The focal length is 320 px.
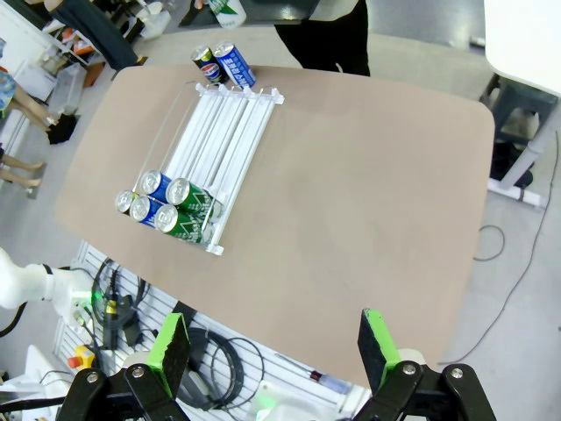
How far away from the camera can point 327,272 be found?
0.565 meters

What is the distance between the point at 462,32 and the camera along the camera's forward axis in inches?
60.17

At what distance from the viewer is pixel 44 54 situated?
2583 millimetres

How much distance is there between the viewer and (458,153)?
53.8 cm

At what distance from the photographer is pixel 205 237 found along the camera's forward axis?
62.6cm

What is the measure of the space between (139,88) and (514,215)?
65.76 inches

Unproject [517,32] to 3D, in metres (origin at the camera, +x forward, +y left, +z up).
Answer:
(0.558, -0.614, 0.480)

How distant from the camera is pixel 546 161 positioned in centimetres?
124.0

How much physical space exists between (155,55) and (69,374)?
8.100 ft

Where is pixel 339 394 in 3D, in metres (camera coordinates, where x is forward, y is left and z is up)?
(0.622, -0.129, -0.389)

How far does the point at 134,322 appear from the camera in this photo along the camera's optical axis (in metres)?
0.838

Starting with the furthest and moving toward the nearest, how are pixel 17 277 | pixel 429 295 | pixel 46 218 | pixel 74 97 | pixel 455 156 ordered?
pixel 74 97 → pixel 46 218 → pixel 17 277 → pixel 455 156 → pixel 429 295

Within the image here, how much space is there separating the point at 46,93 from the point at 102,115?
10.499 feet

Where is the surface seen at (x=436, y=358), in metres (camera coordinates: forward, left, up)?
(0.462, -0.264, -0.239)

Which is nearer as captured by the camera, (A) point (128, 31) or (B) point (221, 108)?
(B) point (221, 108)

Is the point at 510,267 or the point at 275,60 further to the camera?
the point at 275,60

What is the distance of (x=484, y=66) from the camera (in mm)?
1437

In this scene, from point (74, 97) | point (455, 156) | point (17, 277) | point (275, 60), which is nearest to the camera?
point (455, 156)

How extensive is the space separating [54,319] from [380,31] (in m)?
3.212

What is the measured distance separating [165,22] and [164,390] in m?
3.168

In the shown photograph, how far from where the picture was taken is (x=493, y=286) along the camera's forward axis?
1215 mm

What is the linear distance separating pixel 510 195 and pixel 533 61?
0.905m

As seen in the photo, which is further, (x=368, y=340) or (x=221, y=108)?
(x=221, y=108)
